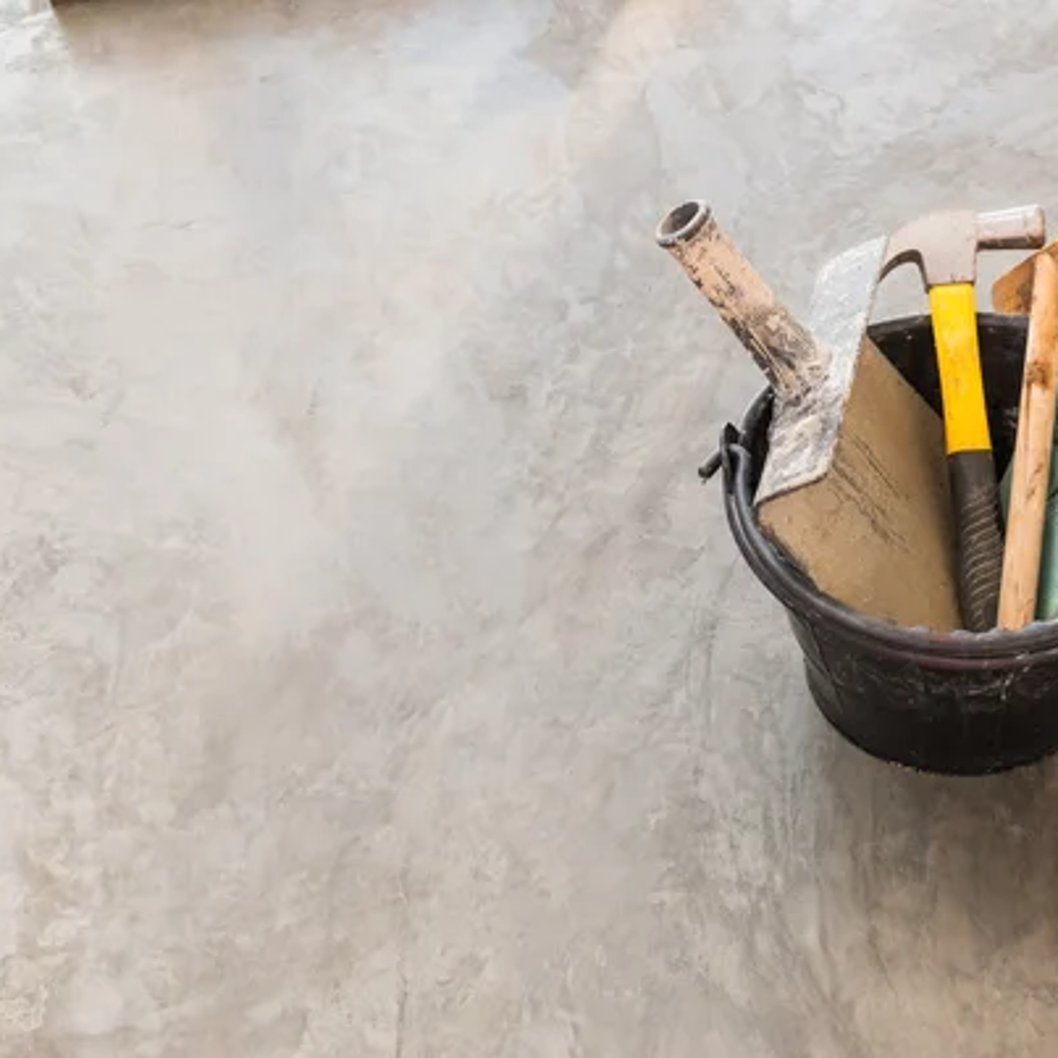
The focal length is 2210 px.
[INFO] the black plastic bucket seen at (951, 668) depth (from camera): 4.3 ft
[INFO] extra camera distance point (746, 216) compared to the hammer seen at (964, 387): 1.6 ft
[INFO] point-to-point distance the hammer head seen at (962, 242)–the hammer seen at (964, 387): 0.3 ft
[INFO] the hammer head seen at (962, 242) range from camera: 4.8 ft
[INFO] the black plastic bucket seen at (951, 668) distance from the worn wooden grip seen at (1033, 450): 0.6 ft
[INFO] larger camera distance the wooden trowel handle seen at (741, 300) or point (127, 484): point (127, 484)
[INFO] point (746, 216) to the wooden trowel handle seen at (741, 300) dist: 2.0 ft
[INFO] viewer distance to the worn wooden grip seen at (1033, 450): 4.6 ft
